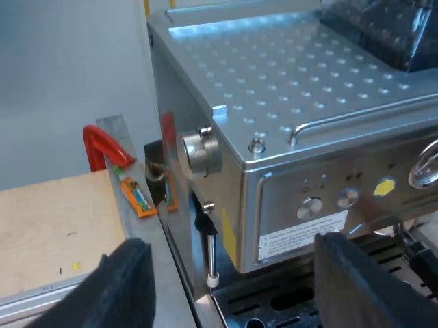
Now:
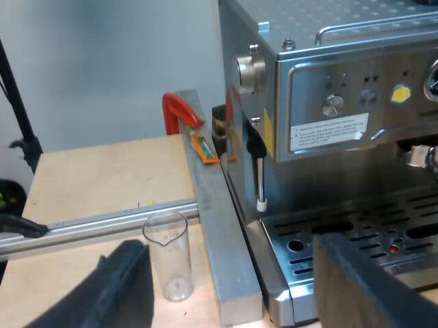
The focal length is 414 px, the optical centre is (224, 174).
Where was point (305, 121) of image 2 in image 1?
[276, 229]
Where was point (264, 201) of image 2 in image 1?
[216, 276]
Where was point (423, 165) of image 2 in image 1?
[392, 234]
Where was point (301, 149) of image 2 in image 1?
[270, 256]
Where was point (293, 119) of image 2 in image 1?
[262, 229]
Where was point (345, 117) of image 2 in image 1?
[322, 218]
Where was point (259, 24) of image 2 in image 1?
[213, 108]
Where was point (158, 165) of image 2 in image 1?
[82, 214]
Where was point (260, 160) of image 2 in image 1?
[210, 236]
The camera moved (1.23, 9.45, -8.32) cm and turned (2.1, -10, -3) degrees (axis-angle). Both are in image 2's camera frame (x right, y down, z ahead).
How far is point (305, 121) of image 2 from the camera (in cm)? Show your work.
Same point in image 1: (276, 229)
Lens distortion: small
With the camera's turn undone = (276, 229) rotated by (-2.1, 10, 3) degrees = (349, 252)
Shift in y = 252 − 121 = 131 px
Pixels from centre = 252 − 174 = 78 px
Depth = (focal length × move down − pixels from centre × move ahead) ÷ shift = (414 × 9.45 − 78 × (-8.32)) ÷ 131 = (3912.3 − (-648.96)) ÷ 131 = 4561.26 ÷ 131 = 34.8 cm
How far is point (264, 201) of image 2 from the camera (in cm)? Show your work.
Same point in image 1: (216, 276)
Lens distortion: small
With the camera's turn undone = (216, 276) rotated by (-2.1, 10, 3) degrees = (283, 295)
Shift in y = 295 − 201 = 94 px
Pixels from centre = 295 − 174 = 121 px
Depth = (focal length × move down − pixels from centre × move ahead) ÷ shift = (414 × 9.45 − 121 × (-8.32)) ÷ 94 = (3912.3 − (-1006.72)) ÷ 94 = 4919.02 ÷ 94 = 52.3 cm
